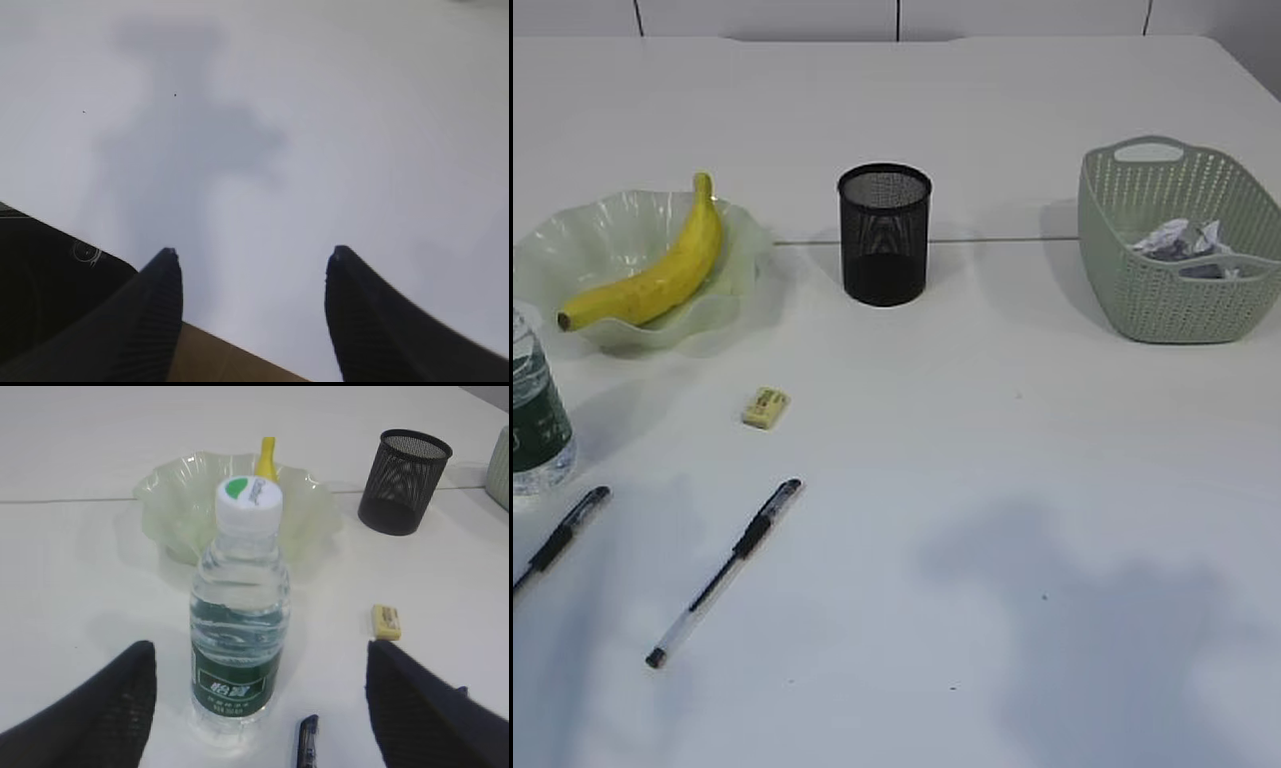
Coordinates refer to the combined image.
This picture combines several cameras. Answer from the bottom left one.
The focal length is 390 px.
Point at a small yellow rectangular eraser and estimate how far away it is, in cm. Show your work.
Pixel: (386, 621)
Opposite edges: (371, 623), (398, 621)
Size in the image = √((398 - 371)² + (623 - 621)²) = 27 px
Actual size ≈ 2.4 cm
Distance = focal length · actual size / size in the image = 390 · 2.4 / 27 = 34.7 cm
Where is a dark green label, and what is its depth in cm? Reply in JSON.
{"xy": [236, 682], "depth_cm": 23.2}
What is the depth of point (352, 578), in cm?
42.2
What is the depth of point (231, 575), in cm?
19.6
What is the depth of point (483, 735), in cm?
7.0
